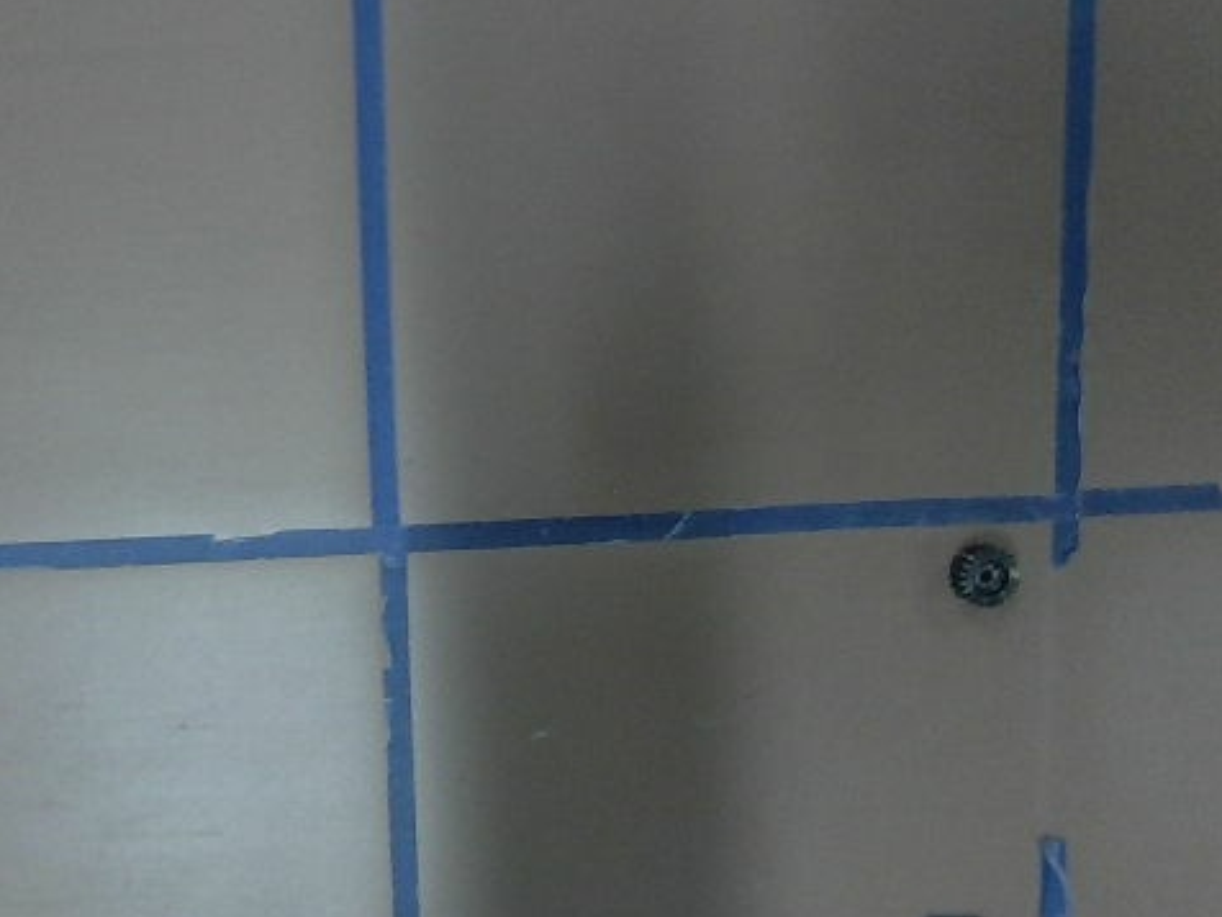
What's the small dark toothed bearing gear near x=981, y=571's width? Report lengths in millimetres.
roughly 24 millimetres

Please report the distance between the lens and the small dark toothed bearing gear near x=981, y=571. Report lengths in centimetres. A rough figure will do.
roughly 43 centimetres

